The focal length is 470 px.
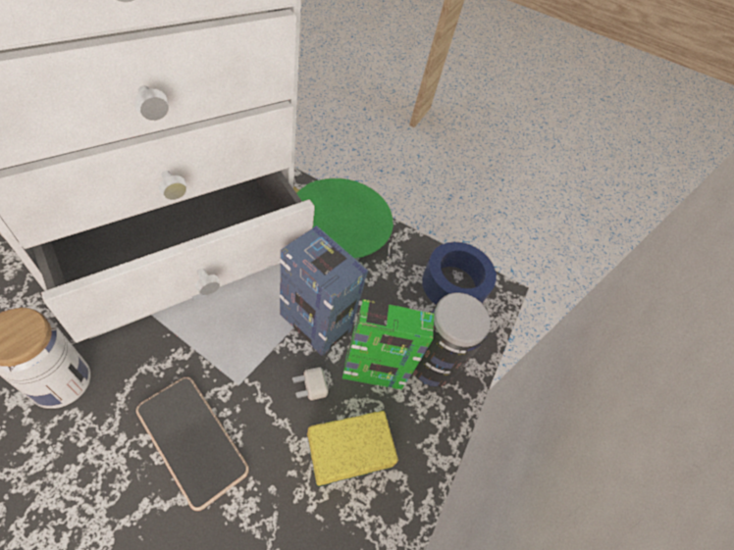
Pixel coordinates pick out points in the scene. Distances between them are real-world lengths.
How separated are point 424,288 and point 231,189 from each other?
34.5 centimetres

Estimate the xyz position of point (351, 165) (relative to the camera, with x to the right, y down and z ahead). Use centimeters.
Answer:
(-7.1, -52.2, 222.6)

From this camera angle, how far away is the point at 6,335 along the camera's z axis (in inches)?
19.65

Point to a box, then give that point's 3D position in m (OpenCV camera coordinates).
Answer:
(319, 288), at (-0.057, 0.016, 0.570)

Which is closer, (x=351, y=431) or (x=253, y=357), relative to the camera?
(x=351, y=431)

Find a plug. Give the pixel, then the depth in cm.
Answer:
[313, 383], 64.6 cm

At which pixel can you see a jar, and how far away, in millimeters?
[452, 338], 577 millimeters

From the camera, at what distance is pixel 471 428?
669mm

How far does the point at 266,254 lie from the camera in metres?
0.61

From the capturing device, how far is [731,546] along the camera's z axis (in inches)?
10.79

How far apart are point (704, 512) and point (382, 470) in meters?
0.38

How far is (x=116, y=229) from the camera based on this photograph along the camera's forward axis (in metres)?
0.63

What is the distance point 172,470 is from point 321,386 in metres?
0.20

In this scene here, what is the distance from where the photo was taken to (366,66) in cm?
270.4

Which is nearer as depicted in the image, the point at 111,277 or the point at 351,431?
the point at 111,277

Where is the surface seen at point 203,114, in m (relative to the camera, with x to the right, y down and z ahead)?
(-0.164, -0.162, 0.471)

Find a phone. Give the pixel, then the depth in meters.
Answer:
(192,442), 0.595 meters

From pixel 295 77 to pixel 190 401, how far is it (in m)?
0.43

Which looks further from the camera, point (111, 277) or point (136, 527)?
point (136, 527)

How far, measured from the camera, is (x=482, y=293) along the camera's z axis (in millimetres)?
745

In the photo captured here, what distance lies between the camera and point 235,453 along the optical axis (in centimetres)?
59.6
